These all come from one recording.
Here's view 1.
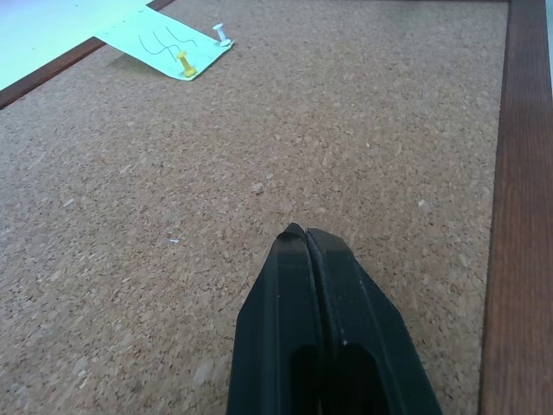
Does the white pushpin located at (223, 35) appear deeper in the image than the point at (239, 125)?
yes
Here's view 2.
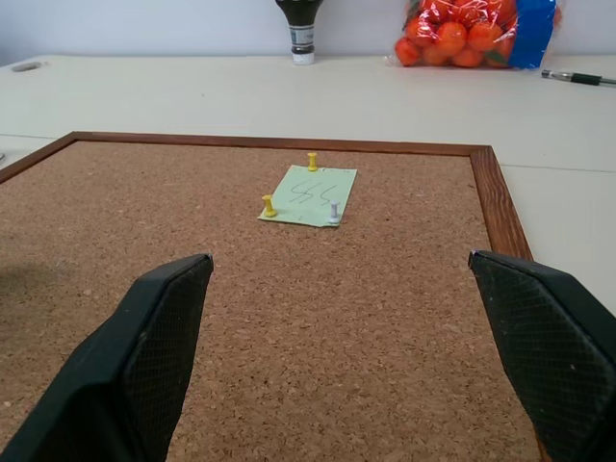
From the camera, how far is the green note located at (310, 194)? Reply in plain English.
It's roughly 24.9 cm from the lens.
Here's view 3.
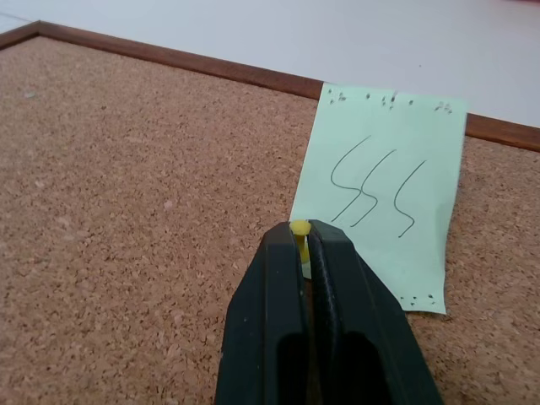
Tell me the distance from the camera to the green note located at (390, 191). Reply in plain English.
About 11.2 cm from the camera.
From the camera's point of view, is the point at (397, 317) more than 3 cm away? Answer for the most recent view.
yes
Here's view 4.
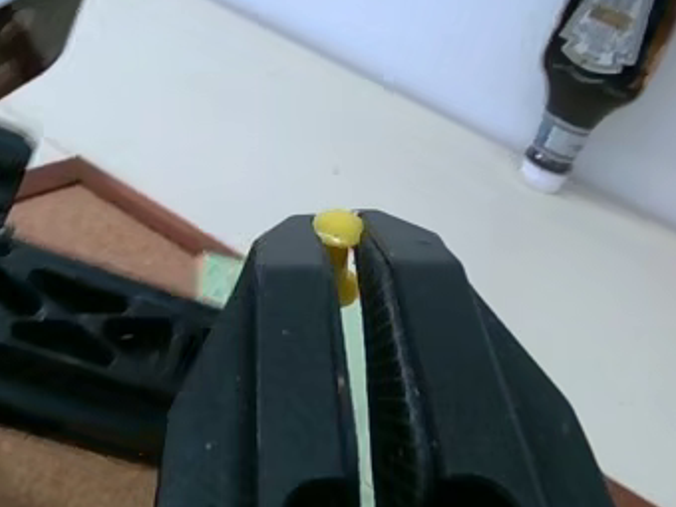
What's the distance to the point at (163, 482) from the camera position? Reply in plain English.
About 6.2 cm.
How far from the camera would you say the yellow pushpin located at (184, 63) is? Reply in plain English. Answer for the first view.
I'd say 19.0 cm.
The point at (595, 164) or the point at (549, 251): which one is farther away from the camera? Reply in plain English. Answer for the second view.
The point at (595, 164) sits farther back.
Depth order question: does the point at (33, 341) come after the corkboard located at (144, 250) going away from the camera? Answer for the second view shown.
no
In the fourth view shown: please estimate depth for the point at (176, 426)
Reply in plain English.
6.6 cm or so.
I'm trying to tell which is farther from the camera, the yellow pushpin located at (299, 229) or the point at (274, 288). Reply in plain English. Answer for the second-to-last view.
I think the yellow pushpin located at (299, 229).
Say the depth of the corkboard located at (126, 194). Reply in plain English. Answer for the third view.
Roughly 12.4 cm from the viewpoint.
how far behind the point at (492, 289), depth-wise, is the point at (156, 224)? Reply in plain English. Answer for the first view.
The point at (156, 224) is farther by 3.2 cm.
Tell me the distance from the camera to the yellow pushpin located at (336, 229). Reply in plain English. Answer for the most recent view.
9.6 cm.
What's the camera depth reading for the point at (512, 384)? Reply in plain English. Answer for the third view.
Approximately 8.2 cm.
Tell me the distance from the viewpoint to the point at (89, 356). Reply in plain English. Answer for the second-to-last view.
About 8.4 cm.
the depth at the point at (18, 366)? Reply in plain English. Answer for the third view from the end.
Estimated at 15.3 cm.
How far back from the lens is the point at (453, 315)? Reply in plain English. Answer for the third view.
I'd say 9.4 cm.
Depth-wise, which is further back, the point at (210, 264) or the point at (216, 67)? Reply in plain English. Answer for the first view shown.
The point at (216, 67) is the more distant one.
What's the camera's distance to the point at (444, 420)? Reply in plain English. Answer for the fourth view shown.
Roughly 6.6 cm from the viewpoint.
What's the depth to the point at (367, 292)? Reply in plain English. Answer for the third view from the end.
About 17.5 cm.
